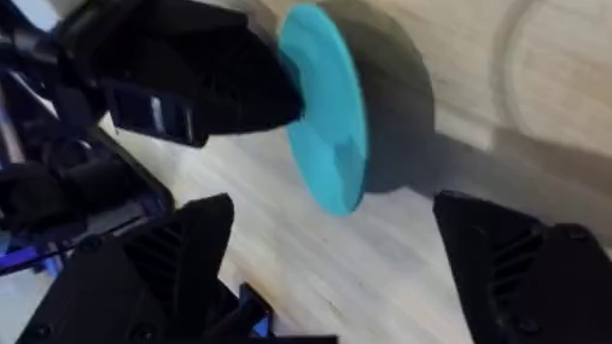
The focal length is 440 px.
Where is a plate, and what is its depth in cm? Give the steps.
Pixel: (330, 122)
Edges: (313, 3), (336, 213)
Size in the image = √((336 - 313)² + (213 - 3)²) = 211 px
Real size ≈ 11.1 cm
Distance = focal length × real size / size in the image = 440 × 11.1 / 211 = 23.1 cm
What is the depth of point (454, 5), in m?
0.194
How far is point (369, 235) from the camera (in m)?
0.291
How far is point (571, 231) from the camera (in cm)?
14.2
